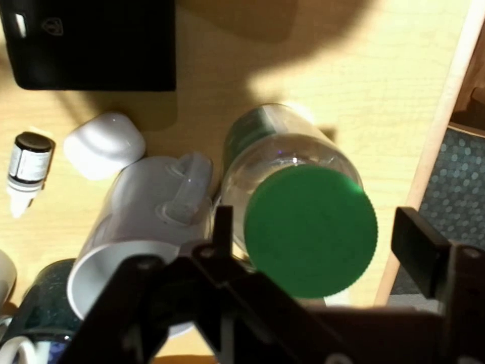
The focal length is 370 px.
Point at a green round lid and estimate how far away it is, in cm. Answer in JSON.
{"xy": [309, 219], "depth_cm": 15.3}
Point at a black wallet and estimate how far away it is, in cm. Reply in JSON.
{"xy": [85, 44], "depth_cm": 24.4}
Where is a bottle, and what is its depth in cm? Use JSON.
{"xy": [33, 145], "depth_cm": 28.1}
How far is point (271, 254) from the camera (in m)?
0.155
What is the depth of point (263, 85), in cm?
29.6
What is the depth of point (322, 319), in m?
0.091
